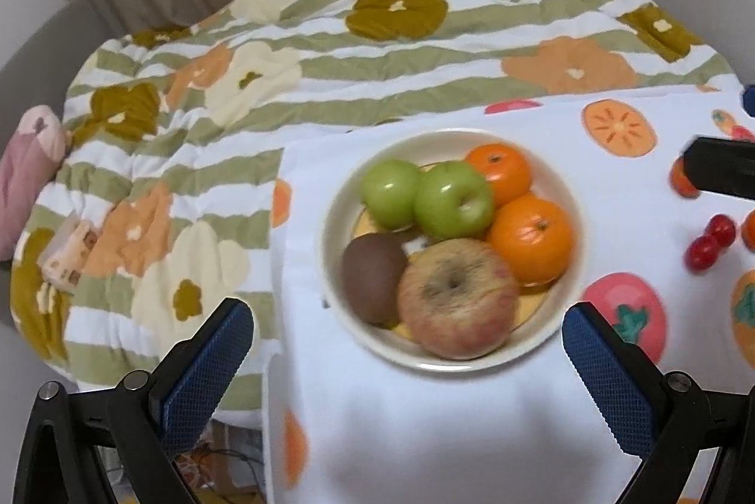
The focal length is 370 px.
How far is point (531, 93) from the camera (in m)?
0.62
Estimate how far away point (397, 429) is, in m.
0.21
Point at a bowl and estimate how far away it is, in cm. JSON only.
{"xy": [567, 200], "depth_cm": 25.8}
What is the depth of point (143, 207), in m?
0.61
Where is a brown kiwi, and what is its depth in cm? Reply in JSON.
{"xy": [373, 277], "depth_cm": 23.2}
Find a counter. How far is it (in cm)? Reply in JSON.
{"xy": [442, 459], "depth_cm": 19.0}
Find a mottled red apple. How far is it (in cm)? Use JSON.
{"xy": [457, 298], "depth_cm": 18.6}
